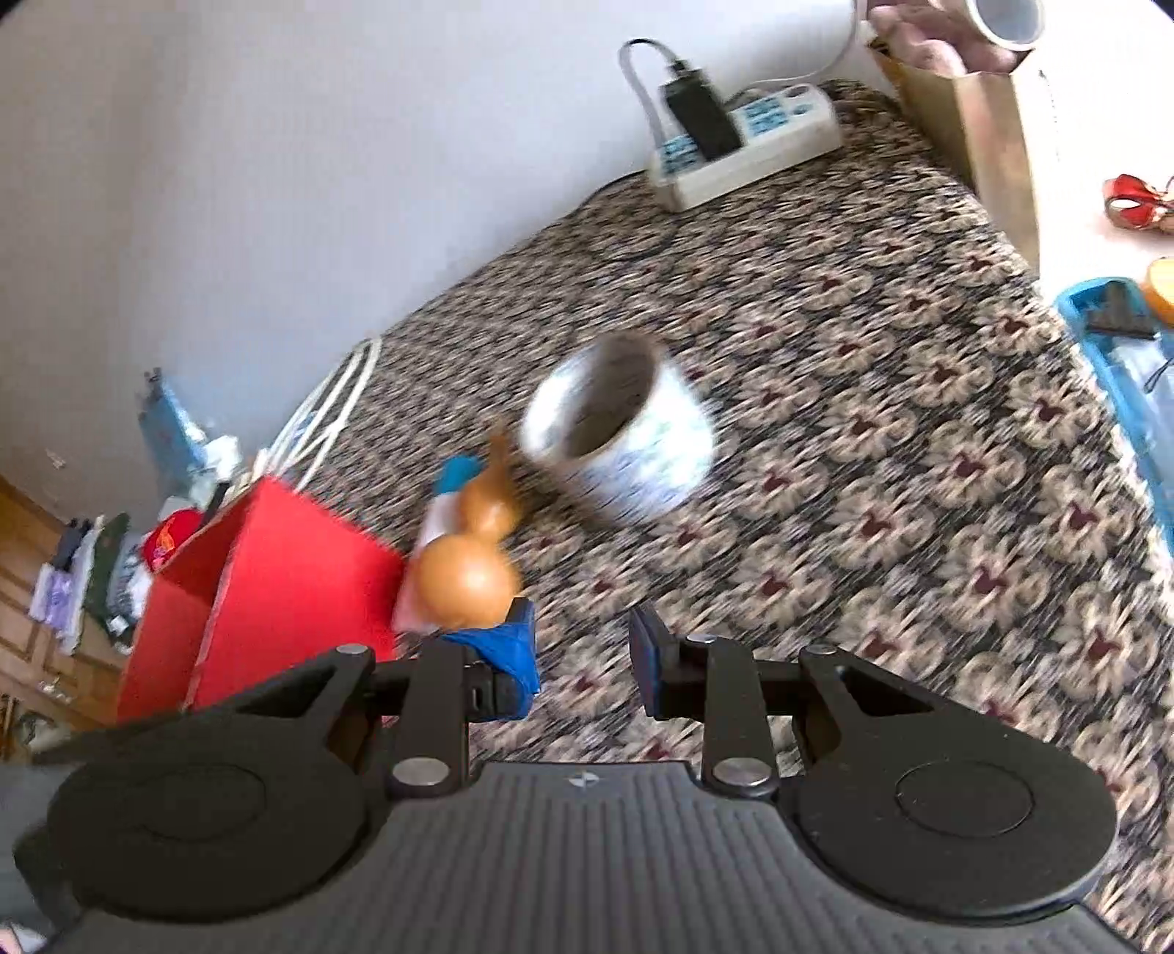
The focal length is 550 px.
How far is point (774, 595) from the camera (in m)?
0.216
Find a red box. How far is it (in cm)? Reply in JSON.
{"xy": [271, 588], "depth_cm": 27.4}
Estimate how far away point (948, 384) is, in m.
0.208
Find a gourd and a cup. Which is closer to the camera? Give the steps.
Gourd: pixel (469, 558), depth ≈ 26.8 cm
Cup: pixel (624, 437), depth ≈ 23.3 cm
Depths: 23.3 < 26.8
Answer: cup
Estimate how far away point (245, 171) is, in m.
0.508
